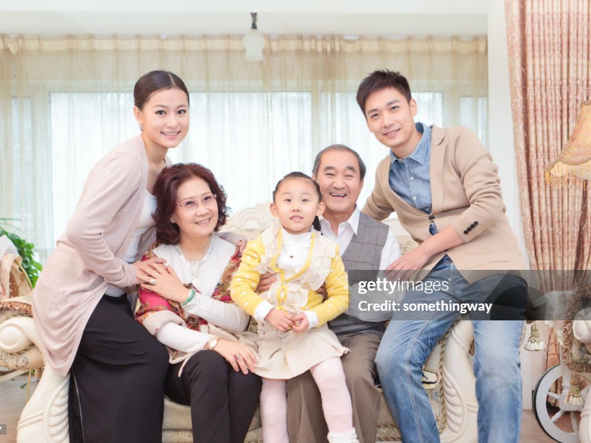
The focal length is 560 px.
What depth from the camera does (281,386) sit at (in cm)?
188

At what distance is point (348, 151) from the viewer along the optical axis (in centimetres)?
224

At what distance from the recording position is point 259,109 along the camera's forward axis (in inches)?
196

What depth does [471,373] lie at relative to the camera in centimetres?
201

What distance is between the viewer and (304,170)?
4999mm

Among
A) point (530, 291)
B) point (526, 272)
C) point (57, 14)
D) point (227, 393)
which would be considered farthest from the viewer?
point (57, 14)

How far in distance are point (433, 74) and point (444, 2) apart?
1.32 meters

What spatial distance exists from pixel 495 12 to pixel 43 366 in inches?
128

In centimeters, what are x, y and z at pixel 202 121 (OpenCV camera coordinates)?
(-83, -89, 502)

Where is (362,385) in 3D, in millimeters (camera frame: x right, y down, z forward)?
(220, 540, 1863)

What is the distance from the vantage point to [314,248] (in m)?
1.93

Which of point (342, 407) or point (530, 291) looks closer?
point (342, 407)

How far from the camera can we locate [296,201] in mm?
1914

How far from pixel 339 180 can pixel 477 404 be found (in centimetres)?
94

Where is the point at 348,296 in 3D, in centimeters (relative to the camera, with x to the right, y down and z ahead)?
(18, 25, 193)

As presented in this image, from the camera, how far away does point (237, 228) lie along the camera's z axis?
9.83 feet

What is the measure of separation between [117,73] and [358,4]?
225 centimetres

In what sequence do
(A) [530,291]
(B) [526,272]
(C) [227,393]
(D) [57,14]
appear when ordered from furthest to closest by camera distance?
(D) [57,14]
(B) [526,272]
(A) [530,291]
(C) [227,393]

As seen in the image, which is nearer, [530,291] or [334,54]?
[530,291]

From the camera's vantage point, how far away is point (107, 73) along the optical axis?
4896 millimetres

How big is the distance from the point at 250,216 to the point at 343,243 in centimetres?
92

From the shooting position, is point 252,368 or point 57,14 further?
point 57,14

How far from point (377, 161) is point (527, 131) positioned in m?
1.79
